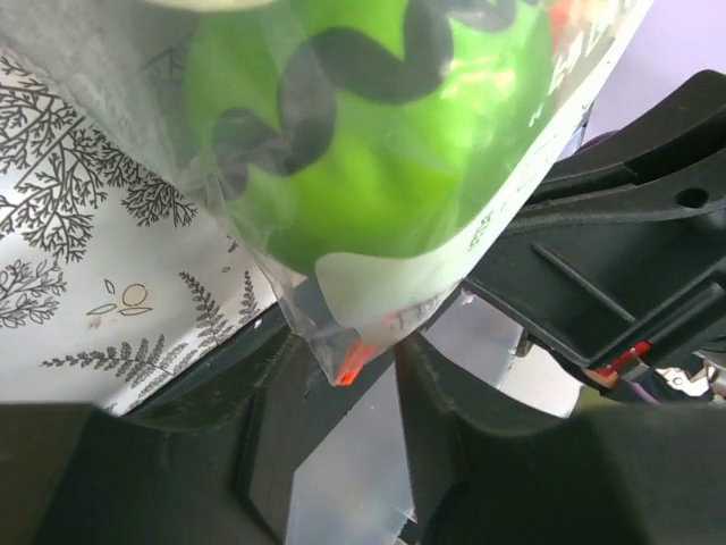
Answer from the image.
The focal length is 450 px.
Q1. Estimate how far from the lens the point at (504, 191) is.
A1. 8.6 cm.

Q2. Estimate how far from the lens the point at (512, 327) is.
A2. 71.5 cm.

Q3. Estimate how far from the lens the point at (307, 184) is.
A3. 7.5 cm.

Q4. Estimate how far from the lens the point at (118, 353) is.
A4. 13.1 cm.

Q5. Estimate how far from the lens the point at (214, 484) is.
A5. 5.5 cm.

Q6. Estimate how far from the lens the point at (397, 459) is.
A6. 44.0 cm.

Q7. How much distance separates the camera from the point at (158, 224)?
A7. 12.7 cm.

